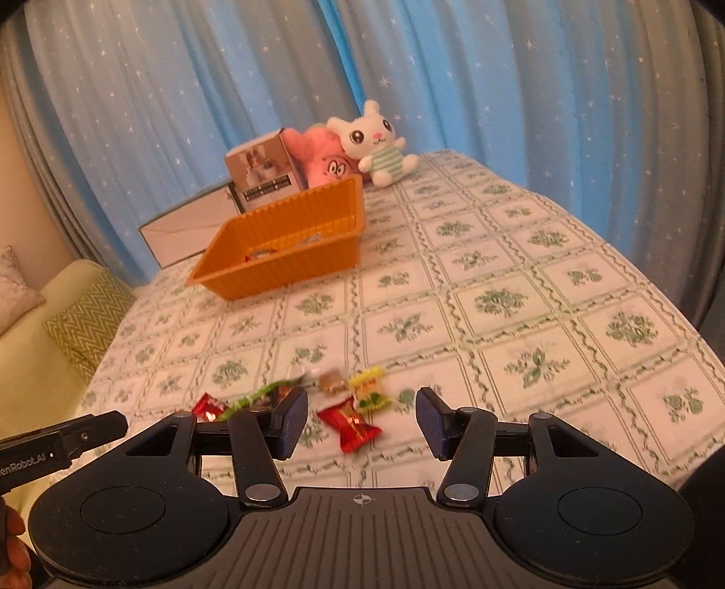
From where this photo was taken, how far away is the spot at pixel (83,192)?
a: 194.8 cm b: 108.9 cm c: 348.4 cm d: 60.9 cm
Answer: b
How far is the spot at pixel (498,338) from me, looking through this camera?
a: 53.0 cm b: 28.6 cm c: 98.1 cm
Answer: b
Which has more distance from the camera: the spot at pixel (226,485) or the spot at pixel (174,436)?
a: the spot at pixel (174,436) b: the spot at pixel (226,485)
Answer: b
